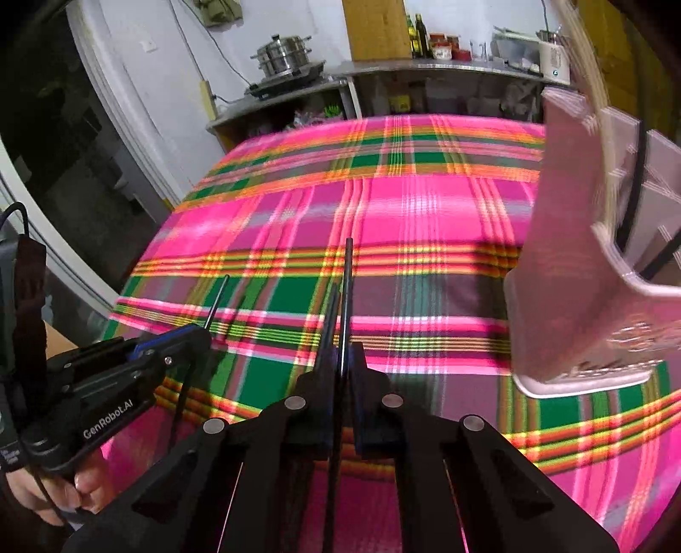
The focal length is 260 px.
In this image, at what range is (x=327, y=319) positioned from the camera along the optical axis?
18.6 cm

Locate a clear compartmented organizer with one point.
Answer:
[570,277]

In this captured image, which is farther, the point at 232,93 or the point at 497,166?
the point at 232,93

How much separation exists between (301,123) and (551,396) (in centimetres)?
127.3

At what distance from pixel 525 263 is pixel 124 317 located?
16.82 inches

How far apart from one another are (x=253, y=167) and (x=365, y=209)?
0.259m

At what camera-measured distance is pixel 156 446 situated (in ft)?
0.506

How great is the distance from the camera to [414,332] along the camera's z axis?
0.166 metres

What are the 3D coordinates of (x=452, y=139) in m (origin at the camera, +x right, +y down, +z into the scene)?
(0.162, -0.210, 0.306)

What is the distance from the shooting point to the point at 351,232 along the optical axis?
23.4 cm

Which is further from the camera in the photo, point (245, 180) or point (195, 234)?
point (245, 180)

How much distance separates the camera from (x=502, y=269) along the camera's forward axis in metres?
0.173

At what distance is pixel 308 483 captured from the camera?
0.124 meters

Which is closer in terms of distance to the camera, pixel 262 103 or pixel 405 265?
pixel 405 265

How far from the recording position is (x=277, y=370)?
17.5cm

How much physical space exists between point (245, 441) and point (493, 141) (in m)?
0.424

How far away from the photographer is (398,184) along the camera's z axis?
261 mm

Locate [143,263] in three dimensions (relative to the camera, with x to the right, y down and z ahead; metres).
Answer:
(-0.299, -0.035, 0.318)
